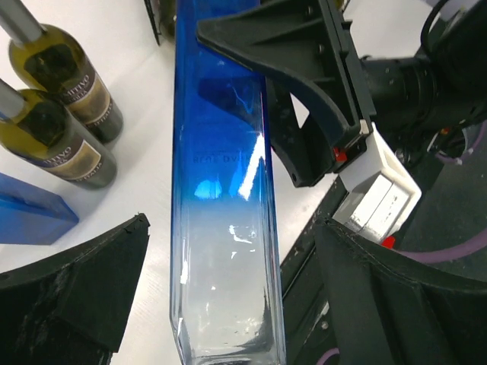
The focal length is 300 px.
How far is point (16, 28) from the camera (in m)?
0.269
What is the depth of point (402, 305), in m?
0.071
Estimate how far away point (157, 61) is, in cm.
54.0
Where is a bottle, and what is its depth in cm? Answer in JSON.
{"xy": [39, 131], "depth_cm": 29.1}
